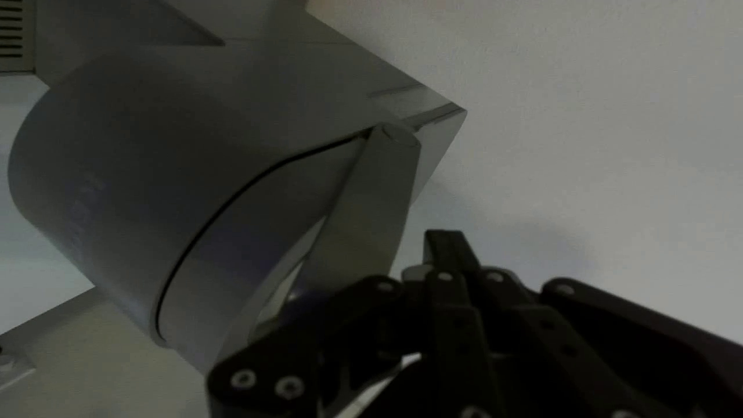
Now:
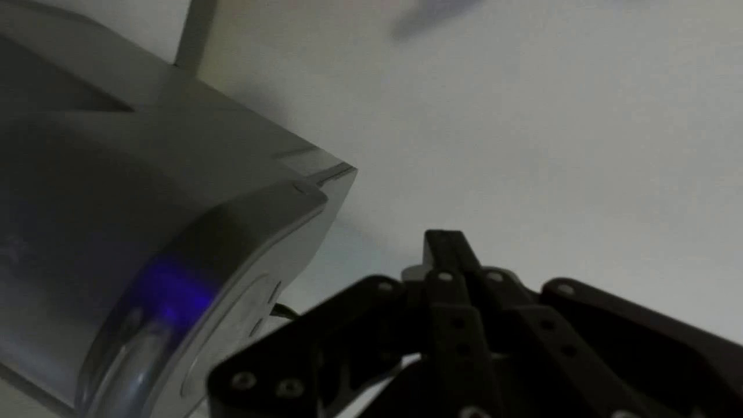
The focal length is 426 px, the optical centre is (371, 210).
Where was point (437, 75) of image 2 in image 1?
[561, 17]
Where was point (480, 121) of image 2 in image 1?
[612, 73]
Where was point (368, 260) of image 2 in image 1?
[463, 227]
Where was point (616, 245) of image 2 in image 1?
out of view
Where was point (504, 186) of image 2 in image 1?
[634, 153]
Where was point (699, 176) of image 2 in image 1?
out of view
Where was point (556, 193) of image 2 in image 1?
[705, 165]
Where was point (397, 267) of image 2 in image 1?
[494, 237]
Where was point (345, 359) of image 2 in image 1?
on the gripper
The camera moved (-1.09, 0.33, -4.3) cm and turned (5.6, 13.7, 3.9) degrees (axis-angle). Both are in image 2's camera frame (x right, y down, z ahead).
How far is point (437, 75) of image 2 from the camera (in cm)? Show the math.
Same point in image 1: (561, 17)
Lens distortion: small
Without the rotation = (561, 17) rotated by (-5.6, -13.7, -3.9) degrees = (434, 68)
Shift in y = 68 - 75 = -7 px, too small to triangulate
Estimated depth ≈ 71.5 cm
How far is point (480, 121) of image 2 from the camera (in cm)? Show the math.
Same point in image 1: (612, 73)
Lens distortion: small
Without the rotation = (612, 73) rotated by (-5.6, -13.7, -3.9) degrees = (480, 117)
Shift in y = 117 - 121 = -4 px, too small to triangulate
Estimated depth ≈ 71.8 cm
